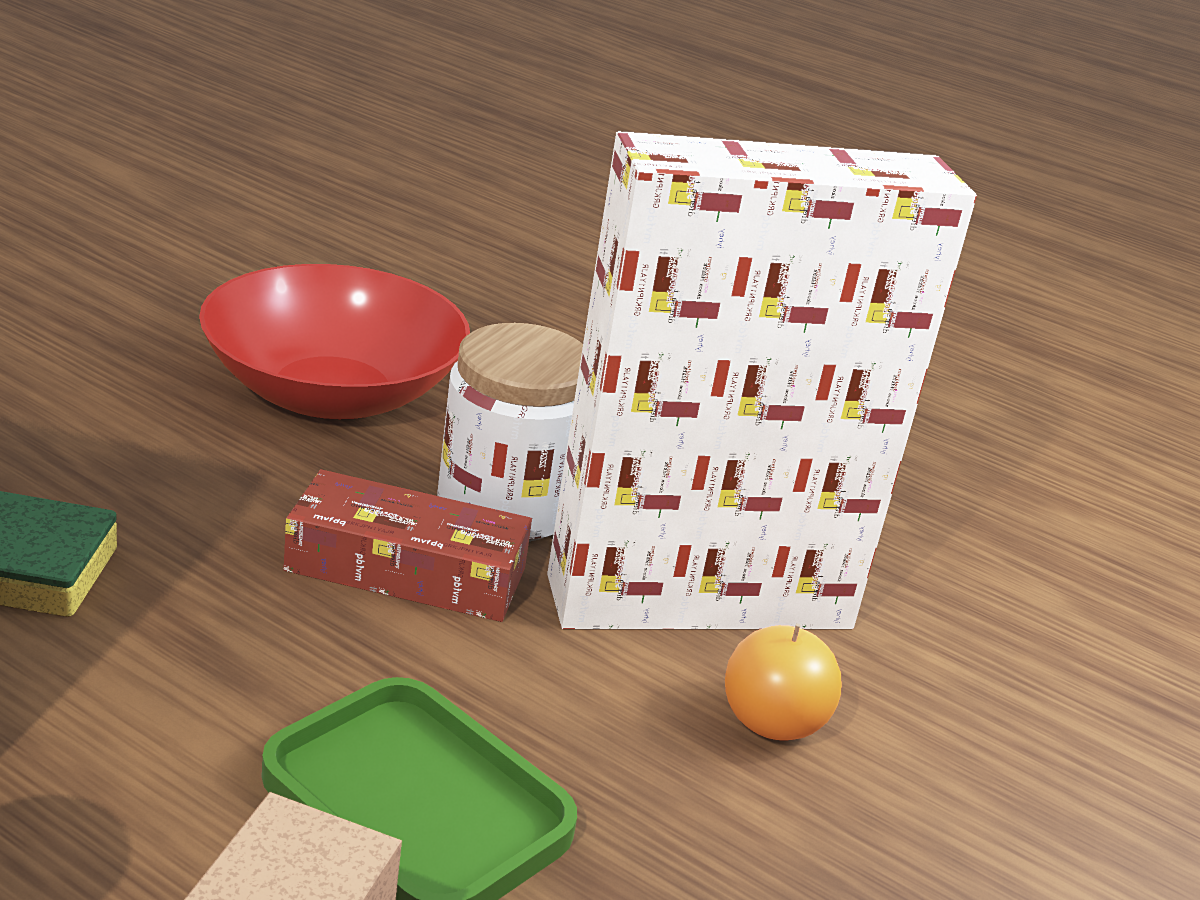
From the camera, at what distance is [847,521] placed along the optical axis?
34.90 inches

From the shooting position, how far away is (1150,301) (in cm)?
144.5

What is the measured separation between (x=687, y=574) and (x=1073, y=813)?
0.791 feet

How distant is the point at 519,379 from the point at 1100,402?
1.843ft

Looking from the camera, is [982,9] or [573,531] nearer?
[573,531]

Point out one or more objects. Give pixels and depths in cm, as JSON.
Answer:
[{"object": "tray", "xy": [425, 789], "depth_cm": 76.0}, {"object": "box", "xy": [748, 380], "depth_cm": 82.4}]

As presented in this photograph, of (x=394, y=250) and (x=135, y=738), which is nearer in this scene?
(x=135, y=738)

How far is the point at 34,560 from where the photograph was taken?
0.833m

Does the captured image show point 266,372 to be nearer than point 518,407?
No

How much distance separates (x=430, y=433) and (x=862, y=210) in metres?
0.382

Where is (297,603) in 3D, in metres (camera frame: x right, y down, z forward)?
(-0.169, 0.086, 0.876)

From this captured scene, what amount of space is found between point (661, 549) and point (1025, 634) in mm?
246

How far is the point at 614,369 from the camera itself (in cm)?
80.5

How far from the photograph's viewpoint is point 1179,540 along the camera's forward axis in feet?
3.535

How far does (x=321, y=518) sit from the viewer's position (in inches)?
34.80

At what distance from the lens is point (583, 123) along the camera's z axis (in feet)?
5.385

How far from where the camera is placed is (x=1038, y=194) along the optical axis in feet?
5.437

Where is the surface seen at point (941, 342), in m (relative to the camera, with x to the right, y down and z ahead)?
(0.284, -0.089, 1.300)
